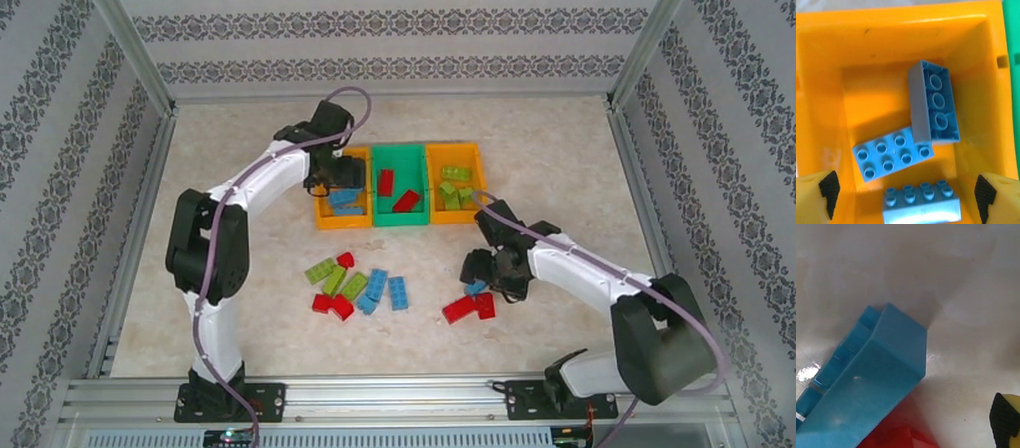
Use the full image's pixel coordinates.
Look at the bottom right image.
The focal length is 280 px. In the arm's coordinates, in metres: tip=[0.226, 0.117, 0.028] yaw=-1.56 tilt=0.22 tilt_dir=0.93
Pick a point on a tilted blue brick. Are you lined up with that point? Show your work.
Tilted blue brick: at (866, 406)
Where the gripper would land: (888, 408)
Gap right in the picture ≈ -0.006 m
Gap up in the picture ≈ 0.007 m
Picture right, in the arm's axes = (cos(yaw), sin(yaw)) = (cos(-1.56), sin(-1.56)) = (0.011, -1.000)
Picture up, in the arm's axes = (-sin(yaw), cos(yaw)) = (1.000, 0.011)
Move = gap right · picture right + gap up · picture up = -0.006 · (0.011, -1.000) + 0.007 · (1.000, 0.011) = (0.007, 0.006) m
Target = tip + move = (0.226, 0.117) + (0.007, 0.006) = (0.233, 0.123) m
Distance to move = √(0.007² + 0.006²) = 0.009 m
Lined up (within 0.02 m)? 0.009 < 0.02, so yes
